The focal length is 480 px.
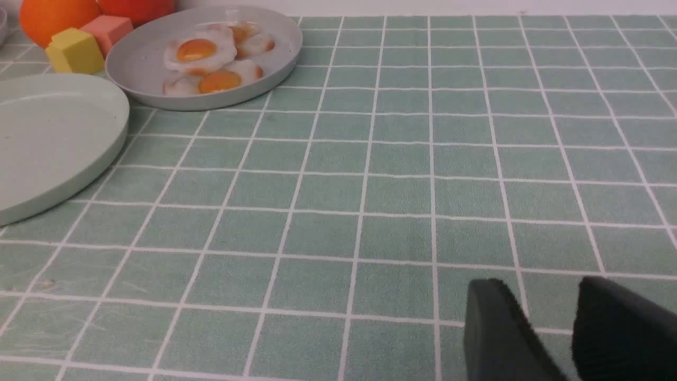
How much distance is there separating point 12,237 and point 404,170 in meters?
0.274

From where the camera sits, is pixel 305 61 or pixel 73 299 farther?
pixel 305 61

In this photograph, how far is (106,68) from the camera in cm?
44.3

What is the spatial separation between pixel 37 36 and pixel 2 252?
275 millimetres

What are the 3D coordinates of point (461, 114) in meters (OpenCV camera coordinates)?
(0.095, -0.072, 0.406)

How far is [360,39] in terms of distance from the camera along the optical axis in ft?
1.696

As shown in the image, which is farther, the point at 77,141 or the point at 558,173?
the point at 77,141

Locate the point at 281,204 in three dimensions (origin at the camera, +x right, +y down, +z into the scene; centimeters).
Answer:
(-4.7, 0.4, 33.5)

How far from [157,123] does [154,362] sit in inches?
9.10

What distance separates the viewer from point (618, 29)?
1.650 ft

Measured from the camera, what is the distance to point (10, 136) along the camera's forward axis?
1.318 feet

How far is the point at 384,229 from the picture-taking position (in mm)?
313

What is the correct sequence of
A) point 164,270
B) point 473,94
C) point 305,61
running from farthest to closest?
point 305,61, point 473,94, point 164,270

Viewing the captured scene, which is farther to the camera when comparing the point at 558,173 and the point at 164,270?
the point at 558,173

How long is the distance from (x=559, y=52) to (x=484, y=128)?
0.511ft

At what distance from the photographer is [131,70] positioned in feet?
1.541

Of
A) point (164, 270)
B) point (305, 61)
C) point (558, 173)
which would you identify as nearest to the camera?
point (164, 270)

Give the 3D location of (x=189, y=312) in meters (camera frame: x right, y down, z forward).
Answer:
(-0.091, 0.065, 0.274)

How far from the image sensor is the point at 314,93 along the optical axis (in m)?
0.440

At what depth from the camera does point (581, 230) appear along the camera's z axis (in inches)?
11.98

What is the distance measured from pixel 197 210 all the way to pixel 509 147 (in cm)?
23.6

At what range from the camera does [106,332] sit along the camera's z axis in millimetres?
267

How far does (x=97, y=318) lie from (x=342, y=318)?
0.458ft
